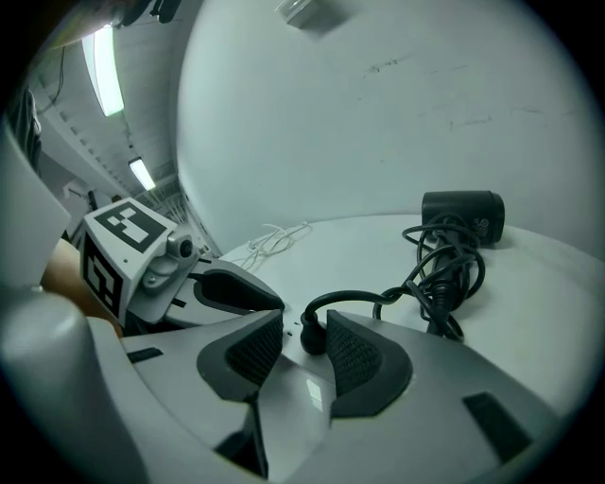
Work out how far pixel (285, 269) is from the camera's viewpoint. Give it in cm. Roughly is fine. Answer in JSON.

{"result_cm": 31}

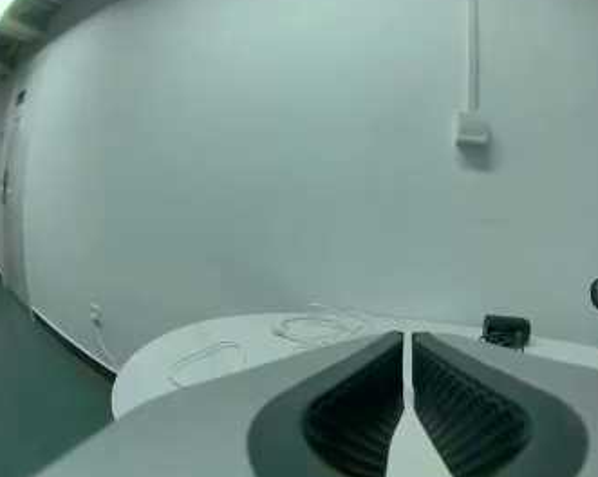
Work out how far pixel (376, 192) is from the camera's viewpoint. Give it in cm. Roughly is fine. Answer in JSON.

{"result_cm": 77}

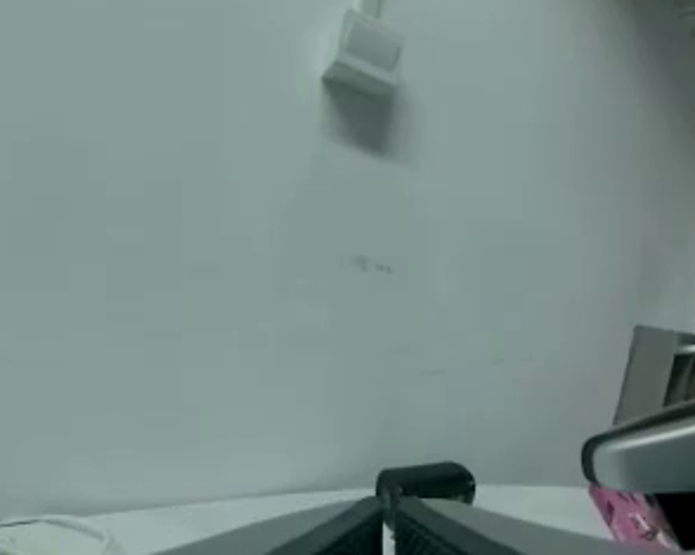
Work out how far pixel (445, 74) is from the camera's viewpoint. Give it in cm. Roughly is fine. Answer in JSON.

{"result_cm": 51}

